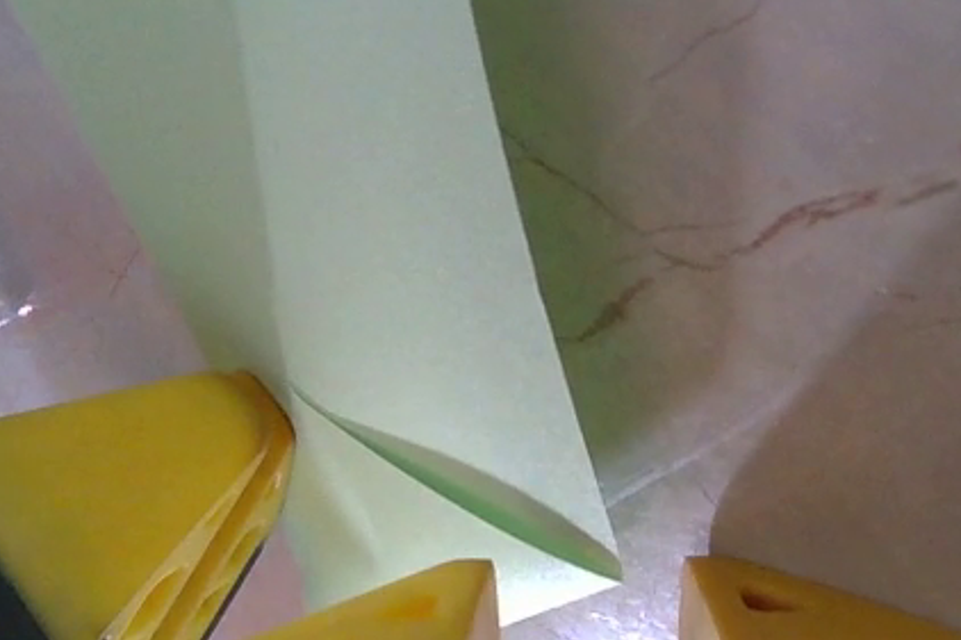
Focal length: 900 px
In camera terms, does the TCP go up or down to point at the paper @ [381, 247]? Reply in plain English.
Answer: Aiming the end effector at the paper @ [381, 247] requires, in the camera image, a move up.
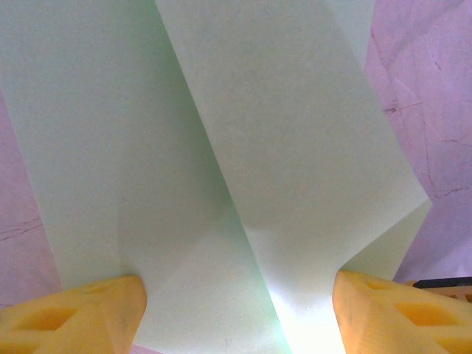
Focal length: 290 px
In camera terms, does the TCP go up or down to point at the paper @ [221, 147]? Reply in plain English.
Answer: Aiming the end effector at the paper @ [221, 147] requires, in the camera image, a move up.
